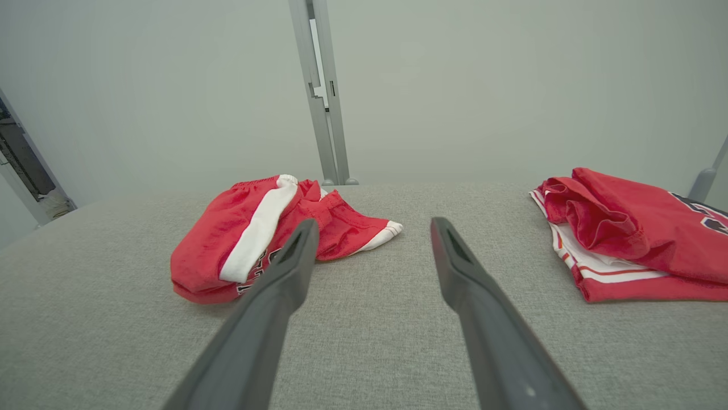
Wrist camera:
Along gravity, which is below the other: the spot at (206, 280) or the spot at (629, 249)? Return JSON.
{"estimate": "spot at (629, 249)"}

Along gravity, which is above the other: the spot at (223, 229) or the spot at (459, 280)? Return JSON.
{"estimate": "spot at (459, 280)"}

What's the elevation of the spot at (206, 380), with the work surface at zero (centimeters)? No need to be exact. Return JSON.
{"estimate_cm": 15}

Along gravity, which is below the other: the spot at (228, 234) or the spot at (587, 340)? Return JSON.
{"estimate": "spot at (587, 340)"}

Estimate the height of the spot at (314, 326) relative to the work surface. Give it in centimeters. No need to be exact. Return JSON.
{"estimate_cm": 0}

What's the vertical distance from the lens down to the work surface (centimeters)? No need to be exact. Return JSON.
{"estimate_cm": 21}

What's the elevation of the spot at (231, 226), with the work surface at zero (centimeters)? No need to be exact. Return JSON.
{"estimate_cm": 7}

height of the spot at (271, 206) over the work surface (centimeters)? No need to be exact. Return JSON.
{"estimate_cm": 8}

